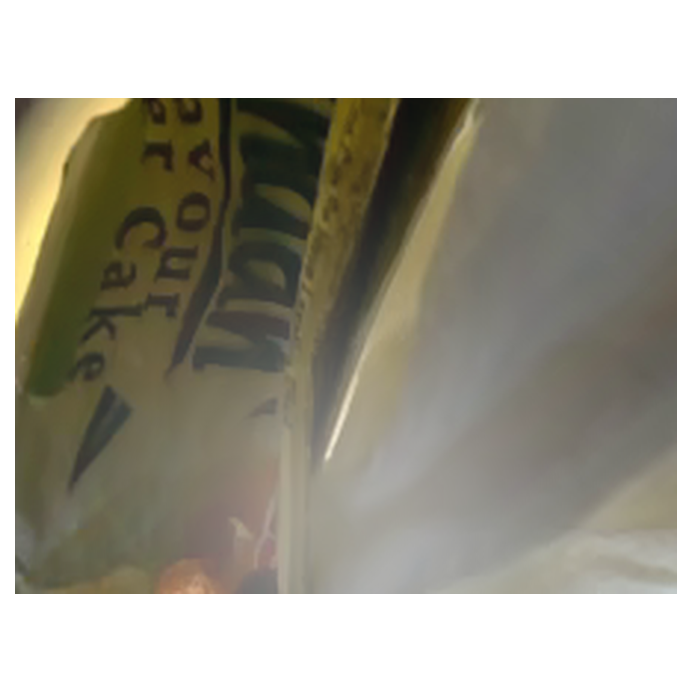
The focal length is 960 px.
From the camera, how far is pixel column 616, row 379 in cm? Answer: 16.2
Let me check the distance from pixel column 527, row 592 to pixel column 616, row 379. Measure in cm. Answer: 3.9
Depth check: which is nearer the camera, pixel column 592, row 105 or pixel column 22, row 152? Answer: pixel column 592, row 105
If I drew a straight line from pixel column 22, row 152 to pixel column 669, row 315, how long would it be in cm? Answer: 12.8
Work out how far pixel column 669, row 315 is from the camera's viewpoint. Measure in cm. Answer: 16.1
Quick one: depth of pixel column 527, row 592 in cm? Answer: 16.7
